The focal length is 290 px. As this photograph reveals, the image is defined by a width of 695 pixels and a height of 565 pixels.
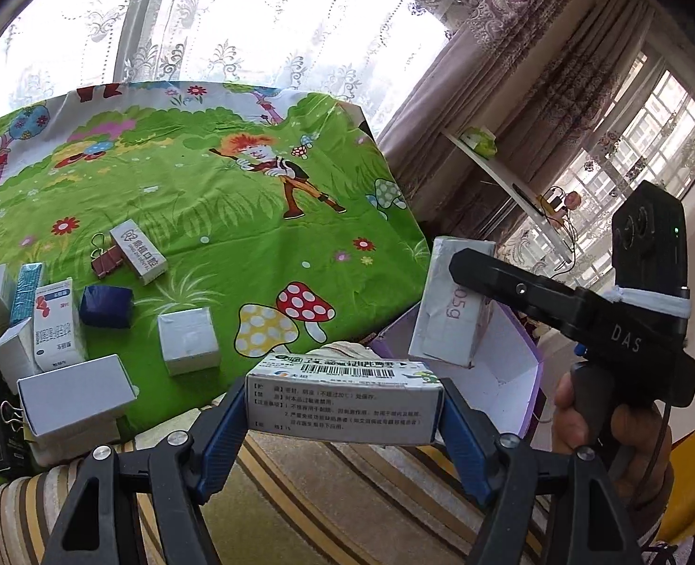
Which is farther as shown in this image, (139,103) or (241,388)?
(139,103)

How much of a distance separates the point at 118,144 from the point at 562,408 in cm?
63.7

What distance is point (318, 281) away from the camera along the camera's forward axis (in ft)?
1.079

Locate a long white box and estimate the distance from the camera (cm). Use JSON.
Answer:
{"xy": [139, 250], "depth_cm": 22.8}

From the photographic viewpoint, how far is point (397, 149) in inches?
38.91

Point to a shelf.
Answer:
(503, 175)

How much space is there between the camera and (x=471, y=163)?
1444 mm

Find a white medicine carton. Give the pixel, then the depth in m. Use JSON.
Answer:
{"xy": [342, 408], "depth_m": 0.092}

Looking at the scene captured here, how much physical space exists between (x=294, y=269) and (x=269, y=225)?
73mm

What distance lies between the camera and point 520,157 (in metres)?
1.288

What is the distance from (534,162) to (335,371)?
1.676 meters

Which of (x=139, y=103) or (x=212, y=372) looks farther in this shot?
(x=139, y=103)

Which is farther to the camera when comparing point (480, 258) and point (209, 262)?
point (209, 262)

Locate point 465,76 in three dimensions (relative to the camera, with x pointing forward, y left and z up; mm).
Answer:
(740, -398, 705)

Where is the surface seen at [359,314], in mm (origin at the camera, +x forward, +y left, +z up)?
(324, -13, -36)

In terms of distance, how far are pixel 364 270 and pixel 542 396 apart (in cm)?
157.4

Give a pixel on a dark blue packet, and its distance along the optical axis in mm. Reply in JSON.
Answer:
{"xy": [107, 305], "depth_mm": 177}

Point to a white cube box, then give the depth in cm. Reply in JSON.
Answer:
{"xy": [188, 340], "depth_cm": 18.8}

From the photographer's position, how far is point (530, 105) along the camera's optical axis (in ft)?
3.647

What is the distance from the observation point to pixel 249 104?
53.9 centimetres

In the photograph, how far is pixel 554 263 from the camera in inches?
54.03

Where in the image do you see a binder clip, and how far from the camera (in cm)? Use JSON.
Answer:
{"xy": [105, 259], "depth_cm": 21.1}

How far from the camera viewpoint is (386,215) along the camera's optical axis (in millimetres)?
469
